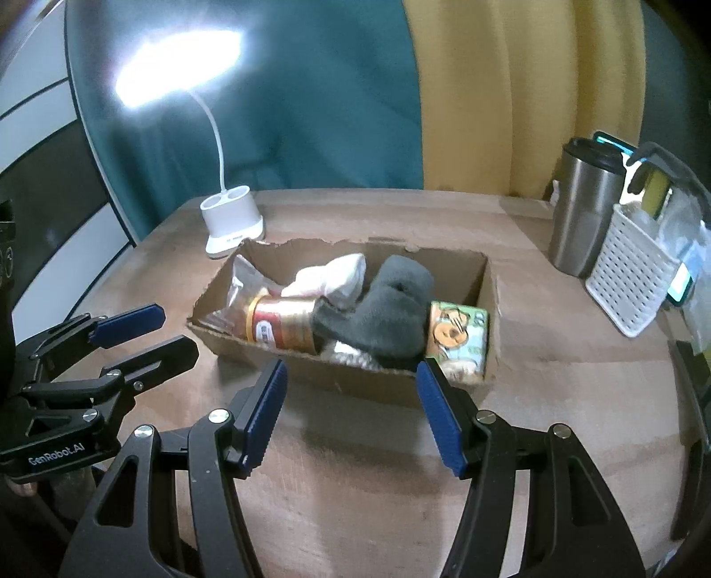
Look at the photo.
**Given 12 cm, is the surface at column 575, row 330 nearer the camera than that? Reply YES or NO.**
NO.

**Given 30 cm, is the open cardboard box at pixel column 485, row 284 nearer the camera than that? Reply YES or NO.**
YES.

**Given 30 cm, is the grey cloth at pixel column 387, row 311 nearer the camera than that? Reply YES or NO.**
YES.

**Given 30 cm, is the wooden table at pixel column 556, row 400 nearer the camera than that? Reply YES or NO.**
YES.

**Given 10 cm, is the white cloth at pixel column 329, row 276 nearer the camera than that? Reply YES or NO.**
NO.

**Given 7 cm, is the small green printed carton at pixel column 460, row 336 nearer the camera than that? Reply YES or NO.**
NO.

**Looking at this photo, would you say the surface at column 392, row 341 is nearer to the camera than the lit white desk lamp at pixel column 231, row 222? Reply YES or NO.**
YES.

